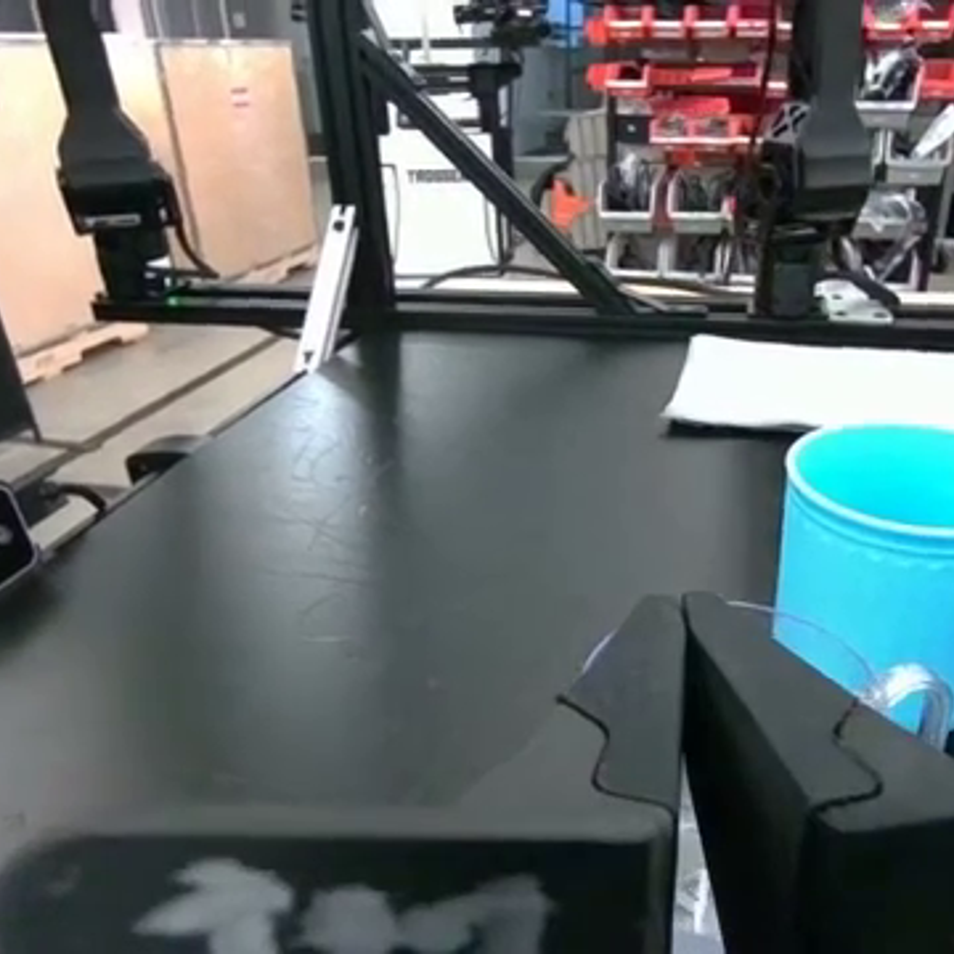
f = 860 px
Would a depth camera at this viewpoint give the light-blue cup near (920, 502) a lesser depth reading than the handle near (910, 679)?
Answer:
No
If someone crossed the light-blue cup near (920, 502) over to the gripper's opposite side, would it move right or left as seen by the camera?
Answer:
Left
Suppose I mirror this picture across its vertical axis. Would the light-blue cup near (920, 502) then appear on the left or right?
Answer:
Left
